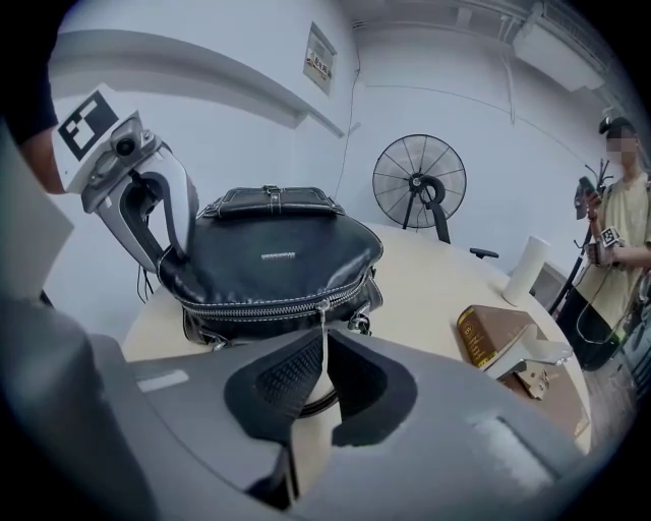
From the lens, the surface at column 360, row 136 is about 131.3 cm away.
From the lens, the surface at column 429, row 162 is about 95.7 cm away.
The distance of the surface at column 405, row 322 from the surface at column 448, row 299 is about 13.1 cm.
